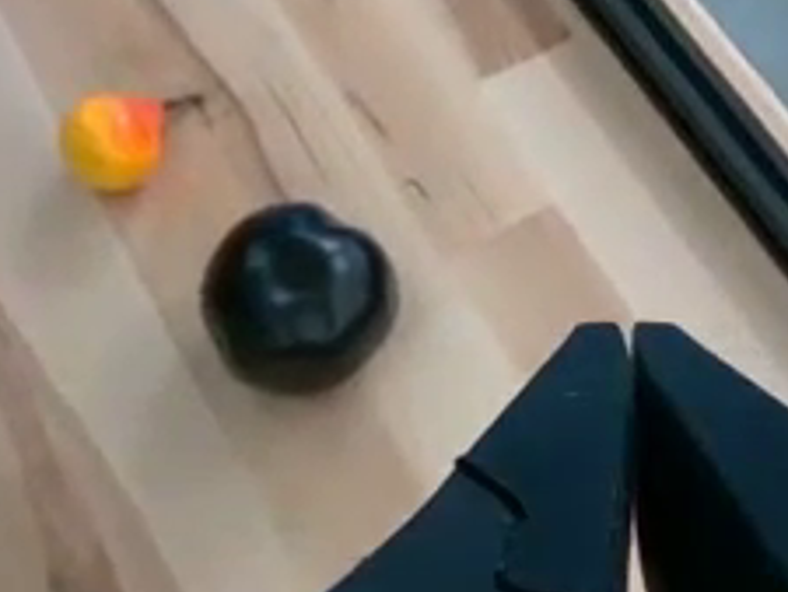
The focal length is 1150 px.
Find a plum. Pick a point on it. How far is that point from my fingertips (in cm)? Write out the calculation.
Where the fingertips would meet: pixel (655, 383), depth ≈ 10.9 cm
Plum: pixel (292, 296), depth ≈ 32.8 cm
Ahead = object depth − fingertip depth = 32.8 − 10.9 = 21.9 cm
Right of the fingertips ≈ -8.3 cm
Down from the fingertips ≈ 1.2 cm
Total distance = √(ahead² + right² + down²) = √(21.9² + (-8.3)² + 1.2²) = 23.5 cm
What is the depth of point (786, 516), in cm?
6.8
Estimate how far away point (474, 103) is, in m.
0.410
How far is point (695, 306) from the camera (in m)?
0.382
